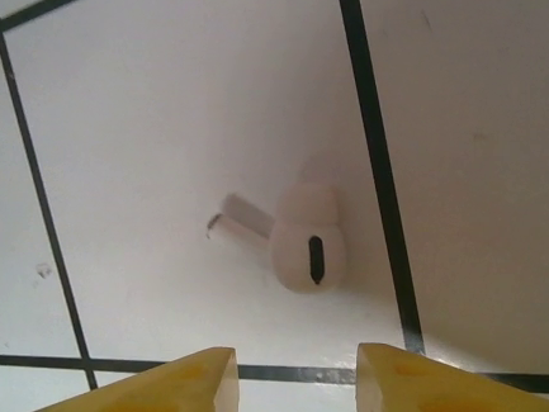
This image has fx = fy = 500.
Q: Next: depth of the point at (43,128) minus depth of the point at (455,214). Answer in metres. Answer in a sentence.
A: Seen from the camera, the point at (43,128) lies further off than the point at (455,214) by about 0.045 metres.
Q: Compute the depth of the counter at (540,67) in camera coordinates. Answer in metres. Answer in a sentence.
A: The distance between the lens and the counter at (540,67) is 0.081 metres.
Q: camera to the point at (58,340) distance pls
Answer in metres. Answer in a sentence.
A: The camera's distance to the point at (58,340) comes out to 0.156 metres.
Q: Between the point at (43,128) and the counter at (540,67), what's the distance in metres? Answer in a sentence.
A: The straight-line distance between the point at (43,128) and the counter at (540,67) is 0.122 metres.
